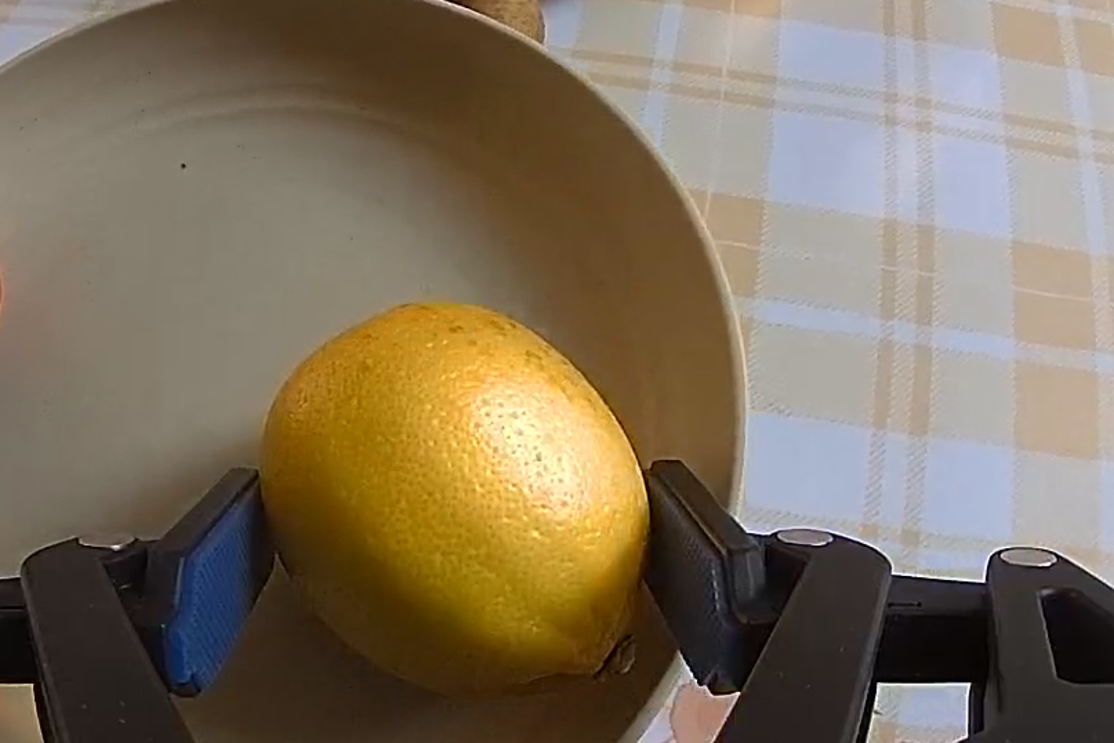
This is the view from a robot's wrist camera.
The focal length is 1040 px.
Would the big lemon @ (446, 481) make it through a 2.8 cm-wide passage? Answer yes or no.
No.
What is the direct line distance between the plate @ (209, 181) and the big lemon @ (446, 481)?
roughly 11.0 cm
